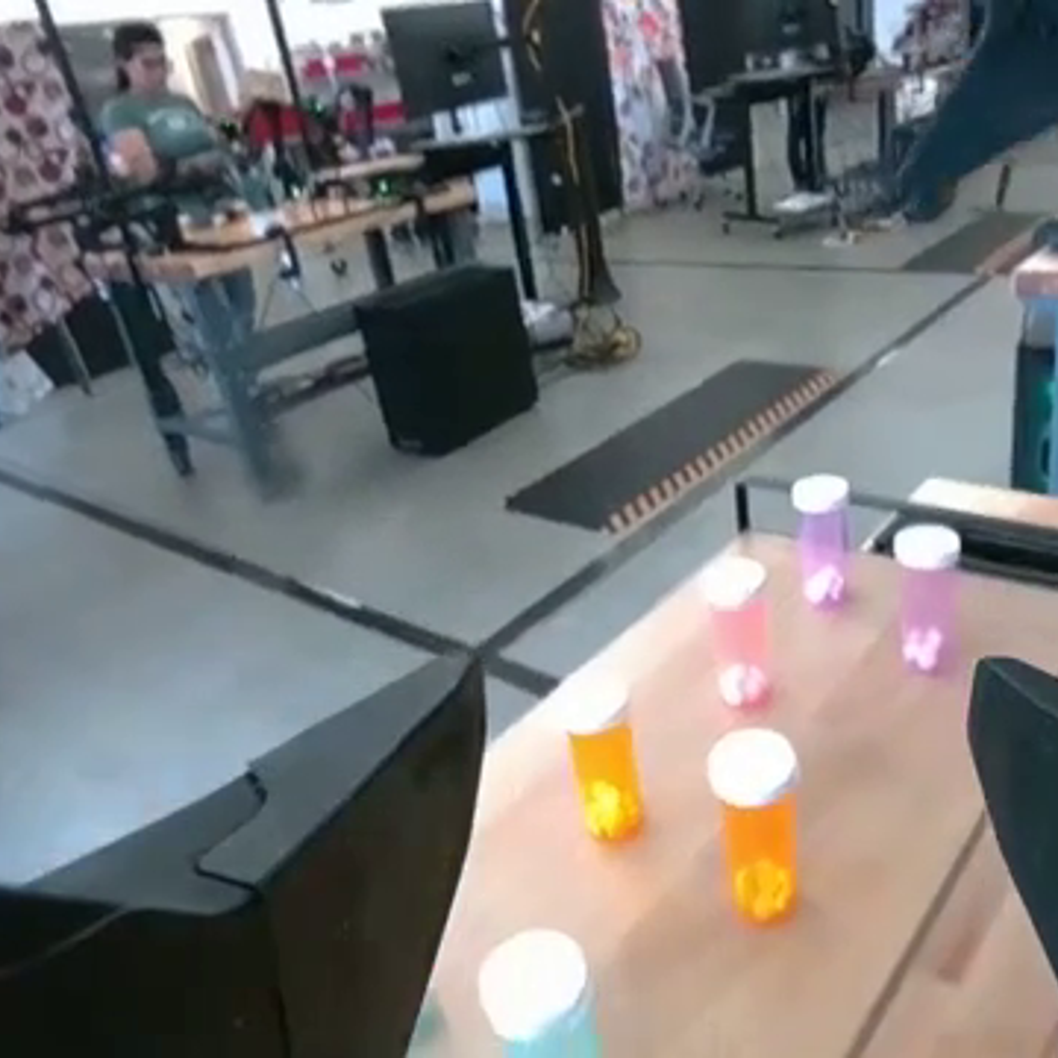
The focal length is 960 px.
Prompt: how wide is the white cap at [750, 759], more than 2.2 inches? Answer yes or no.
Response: No

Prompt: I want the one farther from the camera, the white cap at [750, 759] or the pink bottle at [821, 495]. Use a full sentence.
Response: Of the two, the white cap at [750, 759] and the pink bottle at [821, 495], the farther is the pink bottle.

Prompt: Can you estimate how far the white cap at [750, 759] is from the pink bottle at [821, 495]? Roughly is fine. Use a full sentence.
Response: Measured point to point, the pink bottle at [821, 495] and the white cap at [750, 759] are 0.19 meters apart.

